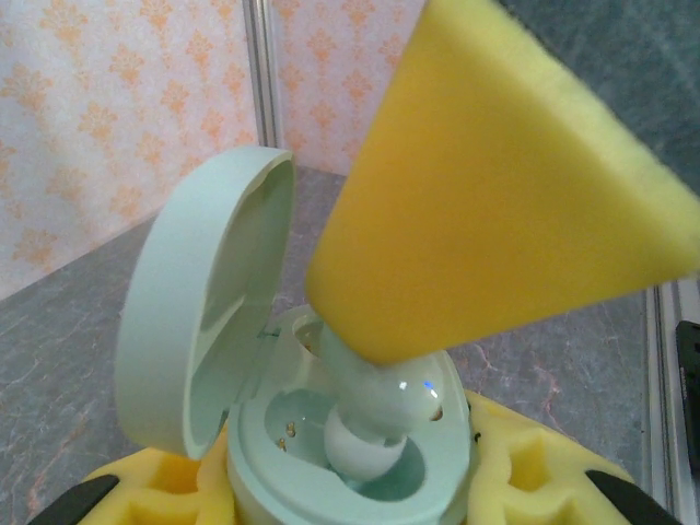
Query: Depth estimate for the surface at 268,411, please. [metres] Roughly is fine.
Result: 0.07 metres
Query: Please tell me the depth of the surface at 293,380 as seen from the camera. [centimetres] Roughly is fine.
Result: 7 centimetres
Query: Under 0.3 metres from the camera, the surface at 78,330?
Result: nope
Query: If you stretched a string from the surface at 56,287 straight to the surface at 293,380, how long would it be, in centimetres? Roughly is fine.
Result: 61 centimetres
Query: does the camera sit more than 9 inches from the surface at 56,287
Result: yep
